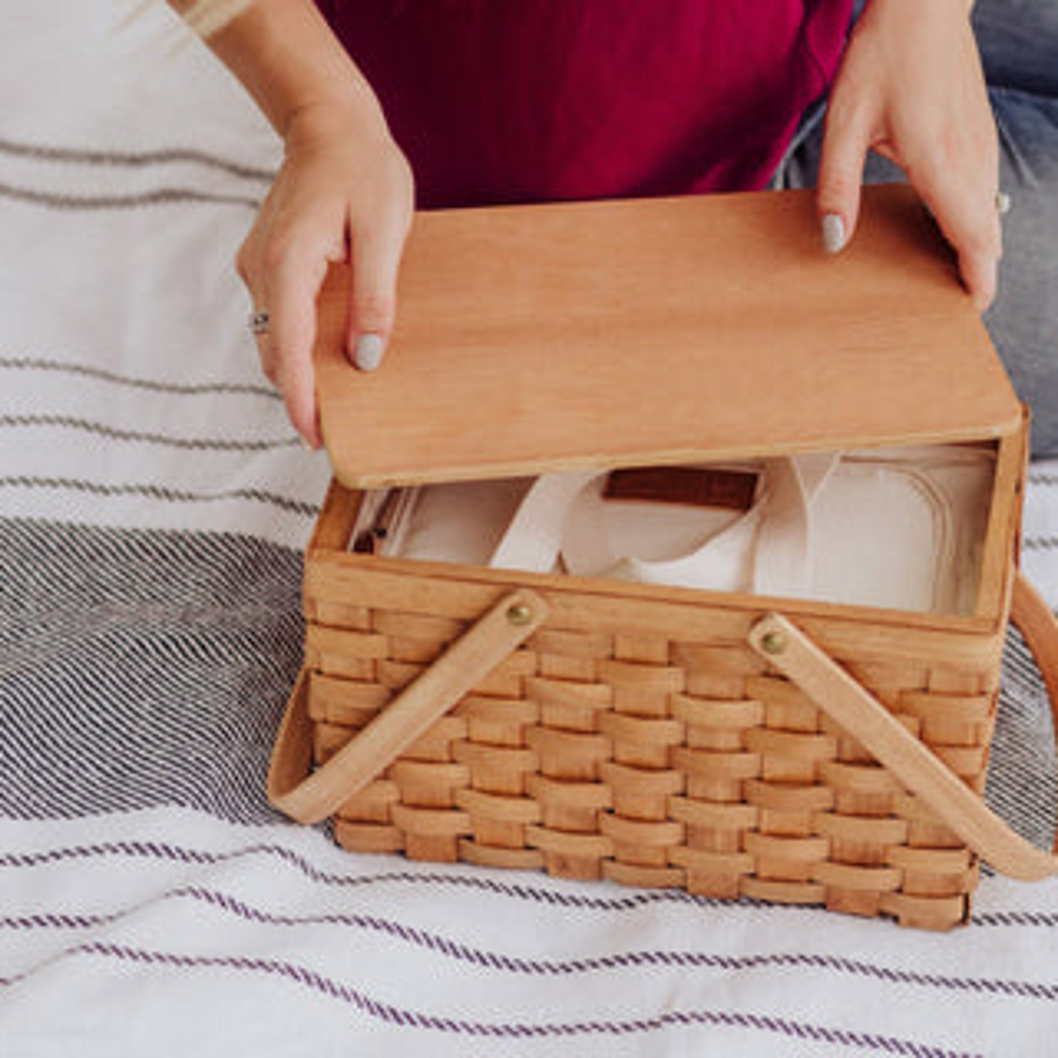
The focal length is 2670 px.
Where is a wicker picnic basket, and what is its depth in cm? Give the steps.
Pixel: (669, 666)
Edges: (405, 262), (967, 917)
Apparent size = √((967 − 405)² + (917 − 262)²) = 863 px
Real size ≈ 37.3 cm
Distance from the camera = focal length × real size / apparent size = 2670 × 37.3 / 863 = 115.4 cm
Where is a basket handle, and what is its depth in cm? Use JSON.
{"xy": [934, 768], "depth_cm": 113.5}
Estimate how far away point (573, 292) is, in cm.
117.6
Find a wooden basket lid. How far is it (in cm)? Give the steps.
Pixel: (659, 338)
Edges: (315, 358), (976, 319)
Apparent size = √((976 − 315)² + (358 − 319)²) = 662 px
Real size ≈ 28.6 cm
Distance from the camera = focal length × real size / apparent size = 2670 × 28.6 / 662 = 115.4 cm
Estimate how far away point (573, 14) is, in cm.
128.5
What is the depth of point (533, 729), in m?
1.166
